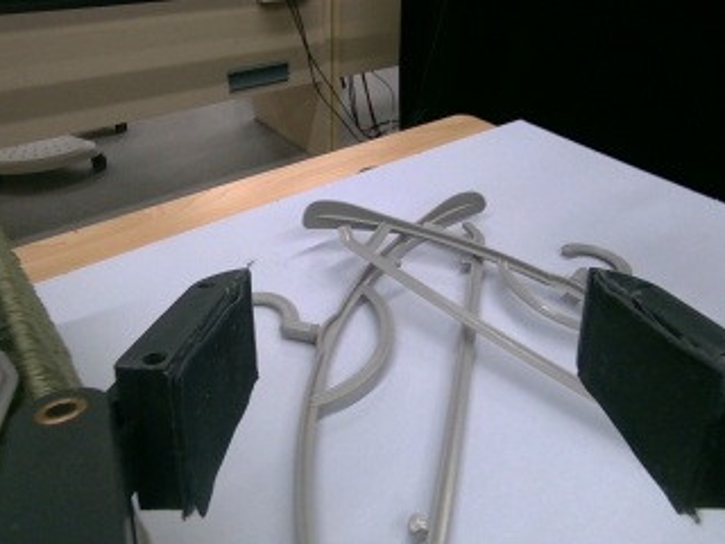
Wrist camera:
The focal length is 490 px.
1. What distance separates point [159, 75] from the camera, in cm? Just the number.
133.1
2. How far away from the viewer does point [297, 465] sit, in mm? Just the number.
269
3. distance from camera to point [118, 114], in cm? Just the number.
132.0
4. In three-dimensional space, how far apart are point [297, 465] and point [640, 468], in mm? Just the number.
197
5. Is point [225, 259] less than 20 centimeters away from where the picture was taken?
Nope
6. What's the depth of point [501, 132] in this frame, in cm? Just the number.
66.4
